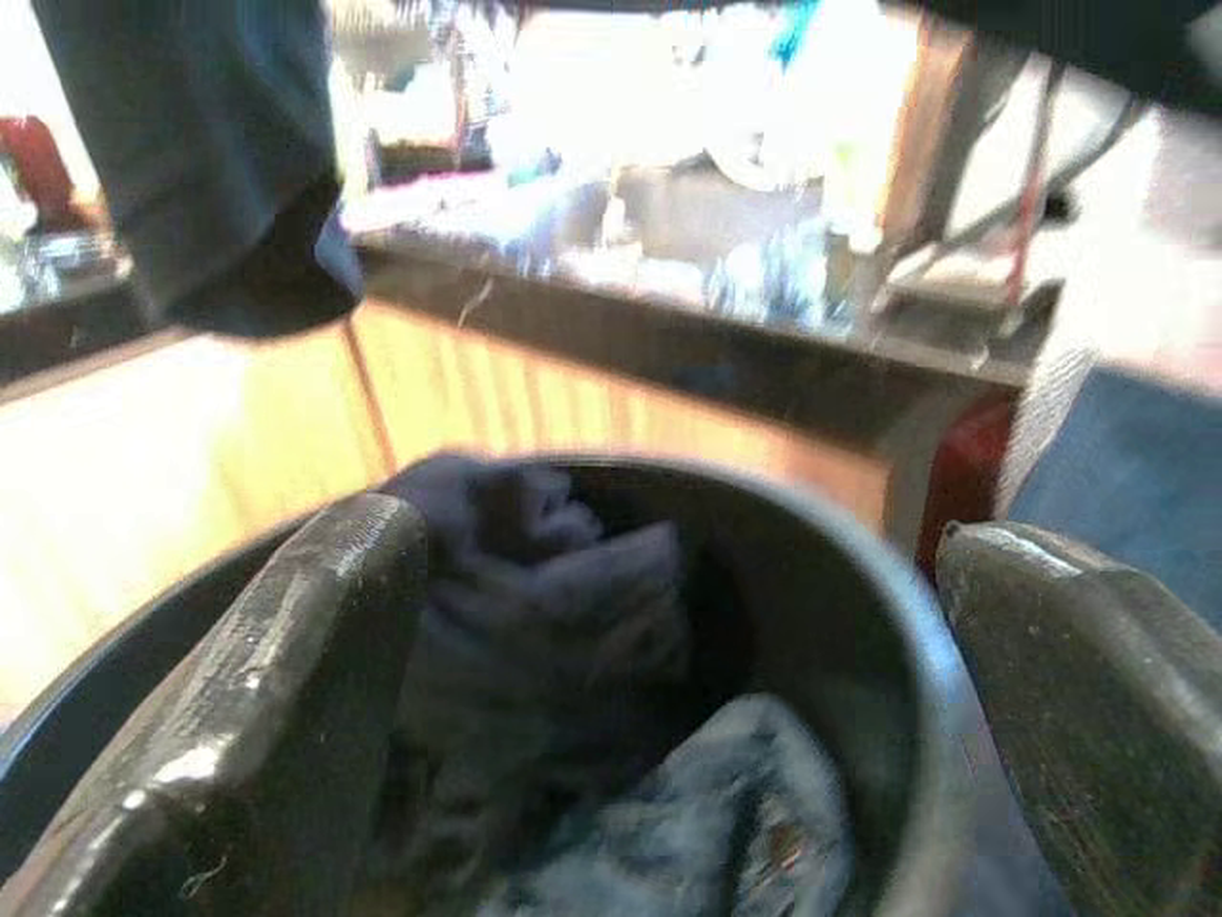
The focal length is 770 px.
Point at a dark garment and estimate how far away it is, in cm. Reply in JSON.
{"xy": [201, 104], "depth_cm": 25.6}
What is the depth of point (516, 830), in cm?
30.9
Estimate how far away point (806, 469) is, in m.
0.709
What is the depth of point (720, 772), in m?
0.316
